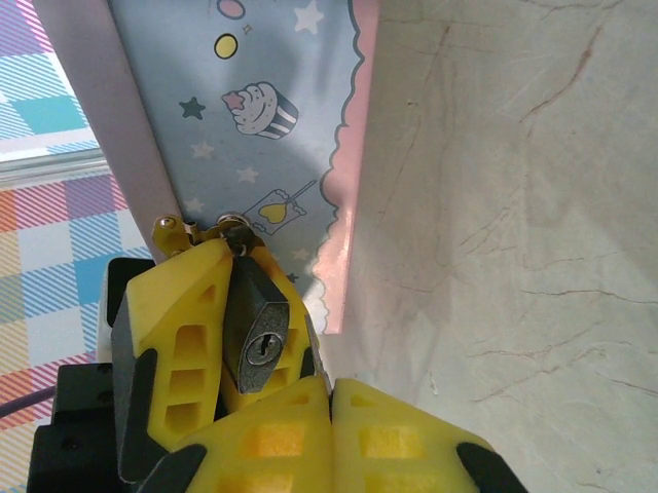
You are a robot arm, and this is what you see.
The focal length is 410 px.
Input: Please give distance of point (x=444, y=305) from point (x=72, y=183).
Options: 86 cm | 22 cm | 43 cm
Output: 86 cm
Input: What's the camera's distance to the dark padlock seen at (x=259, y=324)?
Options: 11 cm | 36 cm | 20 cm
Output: 11 cm
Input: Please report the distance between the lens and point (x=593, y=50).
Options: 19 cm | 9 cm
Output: 9 cm
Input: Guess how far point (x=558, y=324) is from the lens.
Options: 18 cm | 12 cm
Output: 12 cm
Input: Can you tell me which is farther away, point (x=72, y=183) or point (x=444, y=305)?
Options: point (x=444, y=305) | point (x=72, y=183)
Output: point (x=72, y=183)
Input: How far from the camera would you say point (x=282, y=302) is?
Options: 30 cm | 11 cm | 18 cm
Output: 11 cm
